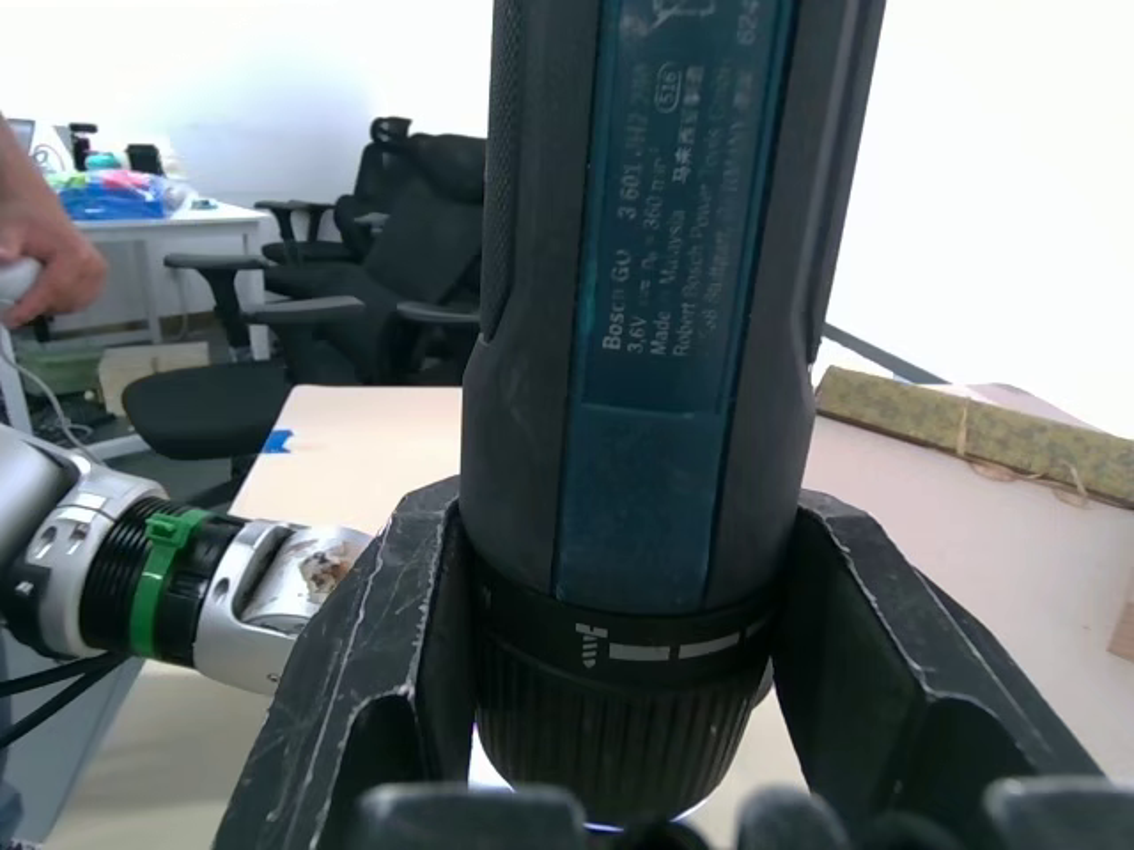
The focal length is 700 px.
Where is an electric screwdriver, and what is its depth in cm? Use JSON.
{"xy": [675, 137], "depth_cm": 5.7}
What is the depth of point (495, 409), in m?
0.067
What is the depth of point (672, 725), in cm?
7.4
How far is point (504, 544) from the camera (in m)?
0.070
